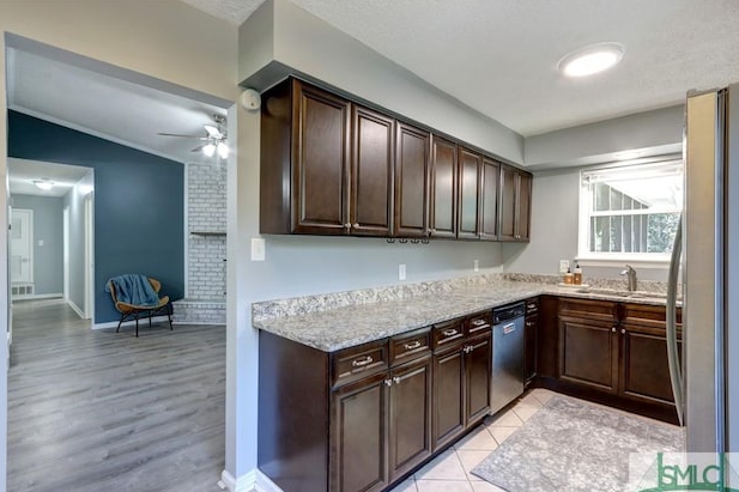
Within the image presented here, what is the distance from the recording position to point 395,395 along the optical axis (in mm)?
1780

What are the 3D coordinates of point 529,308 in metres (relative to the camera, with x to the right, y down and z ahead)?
(1.42, 0.56, 3.09)

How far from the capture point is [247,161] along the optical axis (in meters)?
1.91

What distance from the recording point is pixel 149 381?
10.9 ft

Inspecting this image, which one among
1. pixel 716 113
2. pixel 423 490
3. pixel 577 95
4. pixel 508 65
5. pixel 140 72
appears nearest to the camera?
pixel 716 113

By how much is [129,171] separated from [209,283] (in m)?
2.17

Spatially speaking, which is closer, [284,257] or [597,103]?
[284,257]

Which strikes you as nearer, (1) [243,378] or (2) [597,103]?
(1) [243,378]

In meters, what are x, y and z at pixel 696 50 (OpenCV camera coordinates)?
(1.92, -1.15, 2.06)

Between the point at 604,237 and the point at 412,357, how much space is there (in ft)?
9.40

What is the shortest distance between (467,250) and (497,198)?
0.61 metres

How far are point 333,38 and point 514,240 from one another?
8.97ft

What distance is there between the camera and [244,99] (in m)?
1.90

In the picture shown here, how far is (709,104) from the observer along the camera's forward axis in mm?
1016

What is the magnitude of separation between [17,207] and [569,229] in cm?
1113

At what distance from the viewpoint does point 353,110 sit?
2031 mm

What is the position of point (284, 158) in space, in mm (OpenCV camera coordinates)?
(-437, -446, 1784)

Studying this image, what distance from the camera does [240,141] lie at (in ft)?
6.21

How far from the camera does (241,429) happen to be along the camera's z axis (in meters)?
1.88

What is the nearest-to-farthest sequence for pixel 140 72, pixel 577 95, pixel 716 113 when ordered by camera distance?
pixel 716 113 < pixel 140 72 < pixel 577 95

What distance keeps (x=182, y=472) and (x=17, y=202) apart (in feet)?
31.2

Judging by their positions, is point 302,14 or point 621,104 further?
point 621,104

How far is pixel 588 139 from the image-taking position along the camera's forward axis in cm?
328
